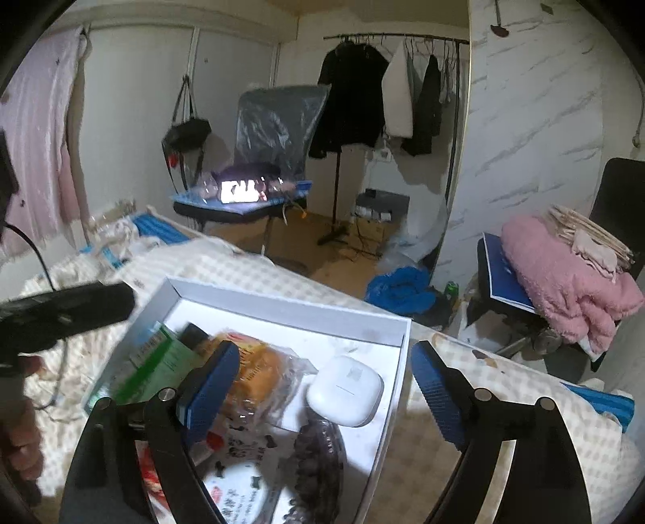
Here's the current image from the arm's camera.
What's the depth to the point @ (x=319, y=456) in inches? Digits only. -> 4.9
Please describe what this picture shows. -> A two-jawed gripper is positioned over an open white box of assorted items on a checked bed cover, in a room with chairs, a clothes rack and hanging garments.
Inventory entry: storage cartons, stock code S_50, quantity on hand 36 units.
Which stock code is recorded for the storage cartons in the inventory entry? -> S_50
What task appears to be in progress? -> Handling items in an open box
